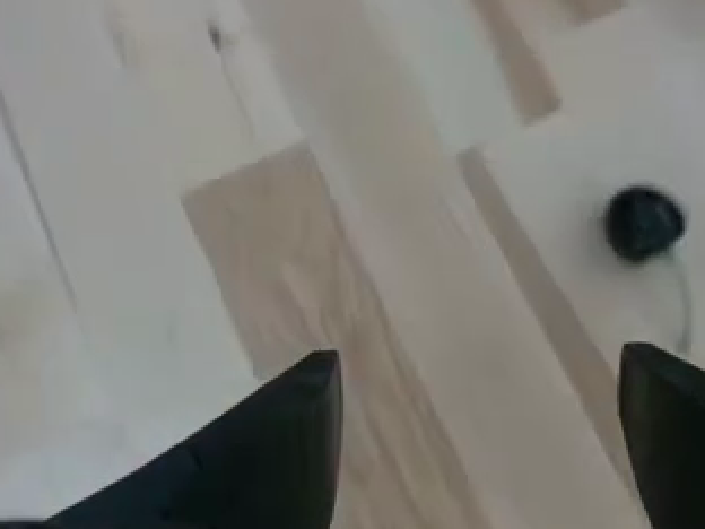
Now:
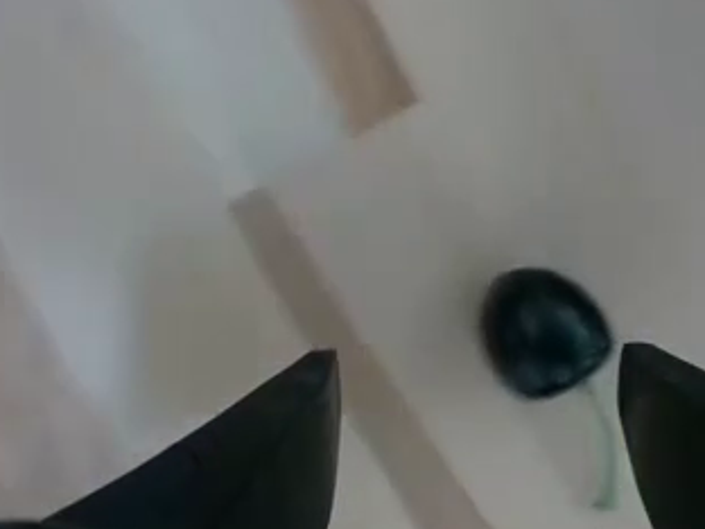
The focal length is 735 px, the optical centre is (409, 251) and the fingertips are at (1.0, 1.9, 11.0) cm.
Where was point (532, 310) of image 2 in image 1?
[635, 208]
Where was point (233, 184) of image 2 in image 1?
[457, 144]
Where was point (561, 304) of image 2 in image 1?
[654, 204]
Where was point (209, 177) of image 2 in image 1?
[443, 140]
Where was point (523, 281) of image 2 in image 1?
[629, 192]
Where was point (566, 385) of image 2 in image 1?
[657, 246]
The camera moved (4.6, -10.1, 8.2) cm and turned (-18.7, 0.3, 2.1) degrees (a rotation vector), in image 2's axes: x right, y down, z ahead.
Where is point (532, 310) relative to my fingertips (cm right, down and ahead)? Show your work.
In image 1: (635, 208)
Lens distortion: small
Corrected for the turn = (635, 208) rotated by (18.7, -0.3, -2.1) degrees = (642, -56)
Disparity in y = -56 - 310 = -366 px
Pixels from centre = -56 - 251 = -307 px
Depth = (focal length * move down - pixels from centre * move ahead) / disparity = (735 * (-10.1) - (-307) * 8.2) / (-366) = (-7423.5 - (-2517.4)) / (-366) = -4906.1 / (-366) = 13.4 cm
Right of the camera = (x - centre x) * depth / focal length = (532 - 409) * 13.4 / 735 = 2.2 cm
Down from the camera = (y - centre y) * depth / focal length = (310 - 251) * 13.4 / 735 = 1.1 cm
From the fingertips = (right, down, depth) - fingertips = (2.2, 1.1, 13.4) - (1.0, 1.9, 11.0) = (1.2, -0.8, 2.4) cm
Between the fingers? no
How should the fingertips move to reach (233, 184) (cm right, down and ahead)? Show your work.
In image 1: (457, 144)
Lens distortion: small
Corrected for the turn = (457, 144) rotated by (18.7, -0.3, -2.1) degrees = (449, -125)
Disparity in y = -125 - 184 = -309 px
Pixels from centre = -125 - 251 = -376 px
Depth = (focal length * move down - pixels from centre * move ahead) / disparity = (735 * (-10.1) - (-376) * 8.2) / (-309) = (-7423.5 - (-3083.2)) / (-309) = -4340.3 / (-309) = 14.0 cm
Right of the camera = (x - centre x) * depth / focal length = (233 - 409) * 14.0 / 735 = -3.4 cm
Down from the camera = (y - centre y) * depth / focal length = (184 - 251) * 14.0 / 735 = -1.3 cm
From the fingertips = (right, down, depth) - fingertips = (-3.4, -1.3, 14.0) - (1.0, 1.9, 11.0) = (-4.4, -3.2, 3.0) cm
Between the fingers? no
